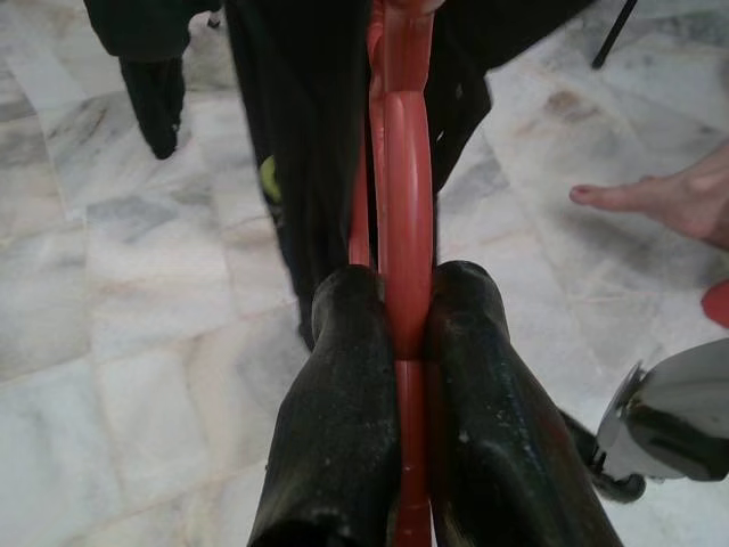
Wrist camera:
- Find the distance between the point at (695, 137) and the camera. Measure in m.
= 0.990
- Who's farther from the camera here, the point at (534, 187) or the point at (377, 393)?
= point at (534, 187)
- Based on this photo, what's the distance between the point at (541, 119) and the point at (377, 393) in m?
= 1.099
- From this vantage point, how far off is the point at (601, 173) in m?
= 0.959
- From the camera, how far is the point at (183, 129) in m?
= 1.045
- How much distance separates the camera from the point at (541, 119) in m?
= 1.022
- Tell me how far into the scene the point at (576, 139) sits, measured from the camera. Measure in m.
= 0.997
